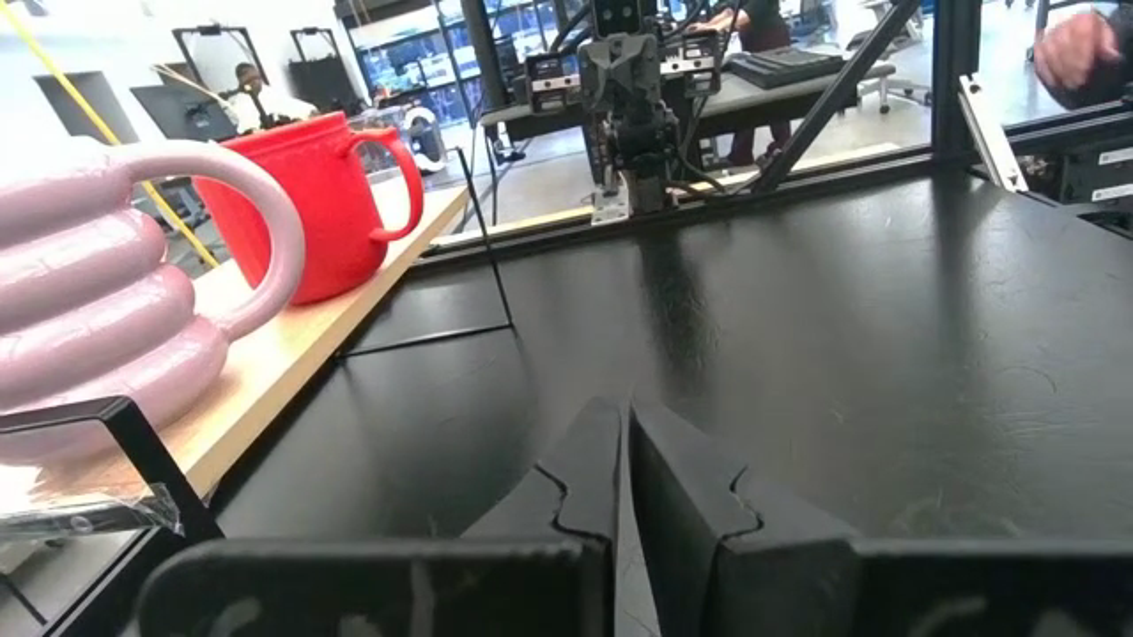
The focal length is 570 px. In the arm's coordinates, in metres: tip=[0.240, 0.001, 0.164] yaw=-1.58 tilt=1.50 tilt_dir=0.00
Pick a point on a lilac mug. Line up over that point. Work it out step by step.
Lilac mug: at (103, 335)
Where the gripper would land: below the image
Offset right in the image ≈ -0.174 m
Offset up in the image ≈ 0.086 m
Image right, in the arm's axes = (cos(yaw), sin(yaw)) = (cos(-1.58), sin(-1.58)) = (-0.009, -1.000)
Image up, in the arm's axes = (-sin(yaw), cos(yaw)) = (1.000, -0.009)
Move = offset right × image right + offset up × image up = -0.174 × (-0.009, -1.000) + 0.086 × (1.000, -0.009) = (0.088, 0.173) m
Target = tip + move = (0.240, 0.001) + (0.088, 0.173) = (0.328, 0.174) m
Distance to move = √(0.088² + 0.173²) = 0.194 m
Lined up before moving (within 0.02 m)? 0.194 ≥ 0.02, so no
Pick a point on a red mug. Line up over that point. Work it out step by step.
Red mug: at (305, 153)
Where the gripper would land: below the image
Offset right in the image ≈ -0.136 m
Offset up in the image ≈ 0.205 m
Image right, in the arm's axes = (cos(yaw), sin(yaw)) = (cos(-1.58), sin(-1.58)) = (-0.009, -1.000)
Image up, in the arm's axes = (-sin(yaw), cos(yaw)) = (1.000, -0.009)
Move = offset right × image right + offset up × image up = -0.136 × (-0.009, -1.000) + 0.205 × (1.000, -0.009) = (0.206, 0.134) m
Target = tip + move = (0.240, 0.001) + (0.206, 0.134) = (0.446, 0.135) m
Distance to move = √(0.206² + 0.134²) = 0.246 m
Lined up before moving (within 0.02 m)? 0.246 ≥ 0.02, so no
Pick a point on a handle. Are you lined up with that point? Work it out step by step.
Handle: at (170, 158)
Where the gripper would land: below the image
Offset right in the image ≈ -0.159 m
Offset up in the image ≈ 0.141 m
Image right, in the arm's axes = (cos(yaw), sin(yaw)) = (cos(-1.58), sin(-1.58)) = (-0.009, -1.000)
Image up, in the arm's axes = (-sin(yaw), cos(yaw)) = (1.000, -0.009)
Move = offset right × image right + offset up × image up = -0.159 × (-0.009, -1.000) + 0.141 × (1.000, -0.009) = (0.142, 0.158) m
Target = tip + move = (0.240, 0.001) + (0.142, 0.158) = (0.382, 0.159) m
Distance to move = √(0.142² + 0.158²) = 0.212 m
Lined up (within 0.02 m)? 0.212 ≥ 0.02, so no
